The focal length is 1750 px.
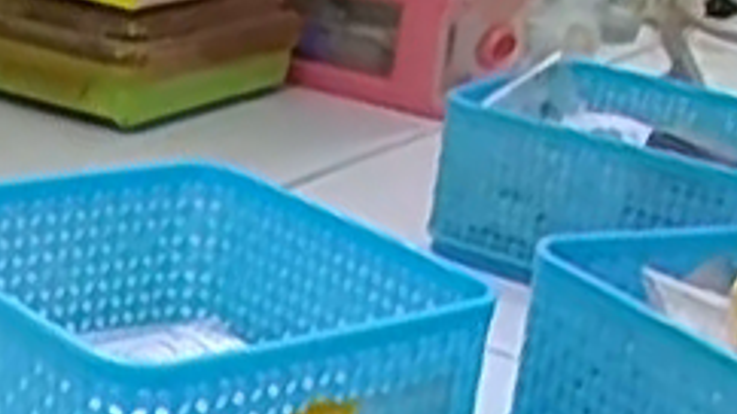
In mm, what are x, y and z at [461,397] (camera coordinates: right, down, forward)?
(24, 50, 465)

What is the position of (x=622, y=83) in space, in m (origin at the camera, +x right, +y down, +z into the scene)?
(0.110, -0.054, 0.775)

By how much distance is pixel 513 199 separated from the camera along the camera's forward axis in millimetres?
672

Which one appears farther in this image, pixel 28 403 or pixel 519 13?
pixel 519 13

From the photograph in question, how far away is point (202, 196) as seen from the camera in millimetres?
540

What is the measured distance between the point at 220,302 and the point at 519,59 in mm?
510

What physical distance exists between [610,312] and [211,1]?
1.475 feet

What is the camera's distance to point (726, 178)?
2.077 feet

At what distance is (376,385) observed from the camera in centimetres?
44.0

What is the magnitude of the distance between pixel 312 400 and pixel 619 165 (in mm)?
260

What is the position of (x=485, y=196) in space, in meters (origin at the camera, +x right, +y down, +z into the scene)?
(0.044, -0.004, 0.678)

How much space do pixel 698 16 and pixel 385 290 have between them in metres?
0.846

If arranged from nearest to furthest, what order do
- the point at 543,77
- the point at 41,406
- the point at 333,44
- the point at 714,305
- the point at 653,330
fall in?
the point at 41,406 → the point at 653,330 → the point at 714,305 → the point at 543,77 → the point at 333,44

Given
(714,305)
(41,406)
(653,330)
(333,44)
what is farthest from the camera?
(333,44)

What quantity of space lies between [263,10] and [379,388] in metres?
0.492

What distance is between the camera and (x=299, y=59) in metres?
0.957

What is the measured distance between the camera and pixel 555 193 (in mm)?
663

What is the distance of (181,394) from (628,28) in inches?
35.06

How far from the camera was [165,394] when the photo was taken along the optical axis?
390 mm

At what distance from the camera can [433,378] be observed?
455 mm

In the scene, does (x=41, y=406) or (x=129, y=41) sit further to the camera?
(x=129, y=41)

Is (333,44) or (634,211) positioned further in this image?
(333,44)

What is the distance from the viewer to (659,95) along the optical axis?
771 millimetres
